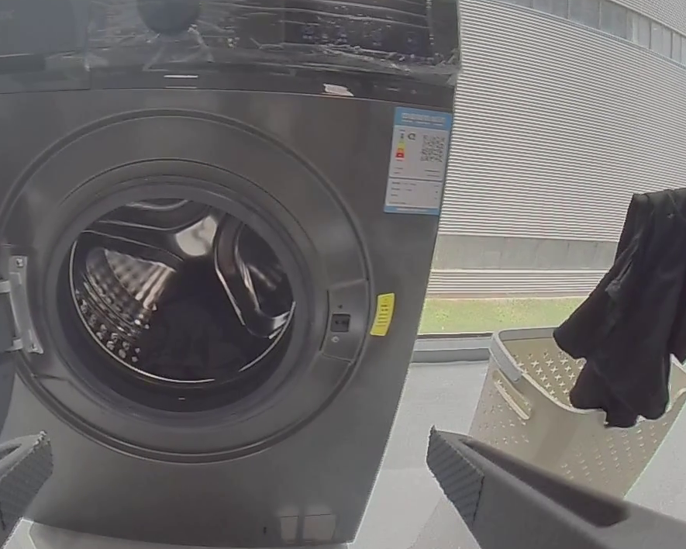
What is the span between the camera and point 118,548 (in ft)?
1.811

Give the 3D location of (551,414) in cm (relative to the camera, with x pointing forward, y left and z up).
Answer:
(59.1, -32.1, -21.0)

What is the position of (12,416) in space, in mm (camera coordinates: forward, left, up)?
(427, 446, -217)

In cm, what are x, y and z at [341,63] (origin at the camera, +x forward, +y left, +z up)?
(36.1, -0.6, 20.1)

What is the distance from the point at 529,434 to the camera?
63.1 centimetres

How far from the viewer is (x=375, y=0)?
35.4 centimetres

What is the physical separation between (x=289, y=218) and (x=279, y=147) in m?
0.077

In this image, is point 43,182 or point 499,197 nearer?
point 43,182

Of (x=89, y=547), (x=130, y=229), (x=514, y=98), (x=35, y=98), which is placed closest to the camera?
(x=35, y=98)

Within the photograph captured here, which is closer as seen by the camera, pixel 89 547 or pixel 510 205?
pixel 89 547

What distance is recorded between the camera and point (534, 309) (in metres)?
1.434

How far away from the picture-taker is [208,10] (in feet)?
1.028

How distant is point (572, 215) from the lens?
130.2 centimetres

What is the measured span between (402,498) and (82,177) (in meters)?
0.832

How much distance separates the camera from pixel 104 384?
0.448m

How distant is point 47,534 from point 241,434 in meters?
0.441

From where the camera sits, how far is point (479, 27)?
0.991 metres

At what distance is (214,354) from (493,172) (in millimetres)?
960

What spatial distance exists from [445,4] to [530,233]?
3.398ft

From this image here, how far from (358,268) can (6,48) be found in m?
0.446

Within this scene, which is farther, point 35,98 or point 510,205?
point 510,205

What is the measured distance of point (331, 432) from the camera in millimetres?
543

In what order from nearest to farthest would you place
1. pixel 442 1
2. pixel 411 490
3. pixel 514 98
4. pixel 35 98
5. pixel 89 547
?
pixel 35 98
pixel 442 1
pixel 89 547
pixel 411 490
pixel 514 98
